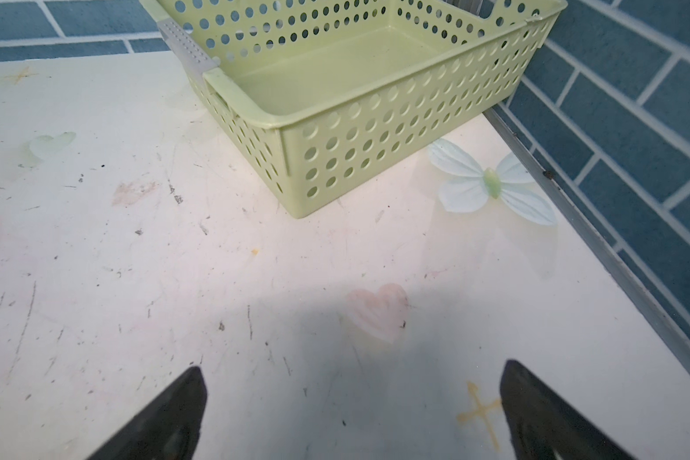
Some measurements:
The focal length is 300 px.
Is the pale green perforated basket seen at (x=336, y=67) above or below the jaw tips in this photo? Above
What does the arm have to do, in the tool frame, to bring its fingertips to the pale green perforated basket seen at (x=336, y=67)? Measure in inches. Left: 0.4 in; up: 2.7 in; forward: 12.0 in
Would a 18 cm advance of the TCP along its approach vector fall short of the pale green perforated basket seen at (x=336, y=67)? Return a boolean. True
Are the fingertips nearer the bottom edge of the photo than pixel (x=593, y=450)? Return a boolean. False
